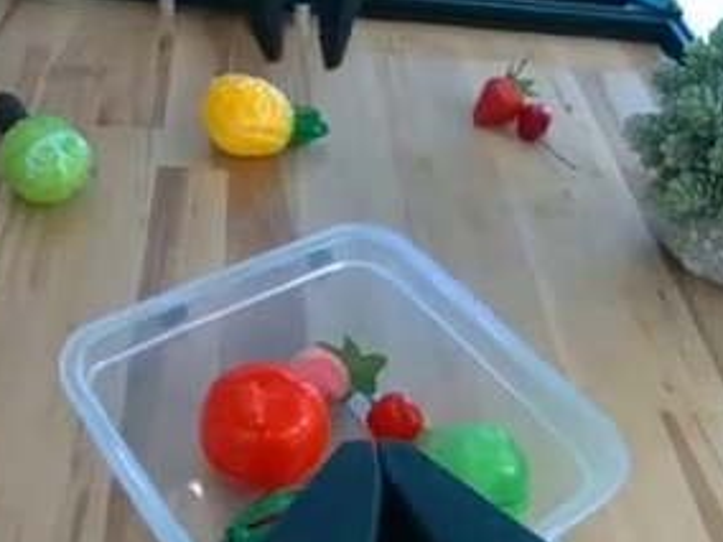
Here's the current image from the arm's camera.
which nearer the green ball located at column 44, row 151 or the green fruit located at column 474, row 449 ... the green fruit
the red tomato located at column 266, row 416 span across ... 53 millimetres
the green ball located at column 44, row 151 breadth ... 49 millimetres
